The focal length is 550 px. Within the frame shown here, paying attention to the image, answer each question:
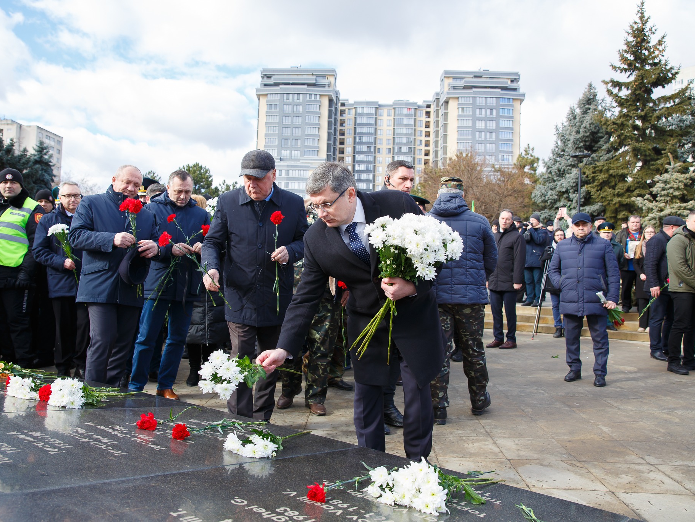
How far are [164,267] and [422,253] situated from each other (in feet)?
11.6

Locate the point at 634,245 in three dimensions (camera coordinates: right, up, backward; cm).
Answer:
(627, 33, -1216)

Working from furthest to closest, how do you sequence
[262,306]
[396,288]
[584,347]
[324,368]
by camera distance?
[584,347], [324,368], [262,306], [396,288]

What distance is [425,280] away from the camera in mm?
2914

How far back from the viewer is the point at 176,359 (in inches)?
219

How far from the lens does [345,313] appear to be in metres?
5.86

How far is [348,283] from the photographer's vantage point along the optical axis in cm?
324

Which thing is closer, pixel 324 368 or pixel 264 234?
pixel 264 234

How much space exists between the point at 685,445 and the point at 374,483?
3858 millimetres

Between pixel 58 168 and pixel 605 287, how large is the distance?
78885 millimetres

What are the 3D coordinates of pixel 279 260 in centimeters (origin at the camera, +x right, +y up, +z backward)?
(-53, 0, -419)

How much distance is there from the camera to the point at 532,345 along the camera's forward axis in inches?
419

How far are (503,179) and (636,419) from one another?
3827cm

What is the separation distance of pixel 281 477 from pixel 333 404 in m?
3.55

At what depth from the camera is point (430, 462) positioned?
3.80 meters

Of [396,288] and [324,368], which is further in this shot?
[324,368]

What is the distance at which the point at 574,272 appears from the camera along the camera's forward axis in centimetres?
732

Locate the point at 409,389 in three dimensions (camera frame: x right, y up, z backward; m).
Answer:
(0.35, -0.71, -3.05)

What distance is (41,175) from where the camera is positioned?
27.9m

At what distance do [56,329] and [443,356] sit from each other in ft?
16.8

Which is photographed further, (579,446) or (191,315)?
(191,315)

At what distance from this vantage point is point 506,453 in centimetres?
433

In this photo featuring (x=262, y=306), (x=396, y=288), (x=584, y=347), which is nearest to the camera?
(x=396, y=288)
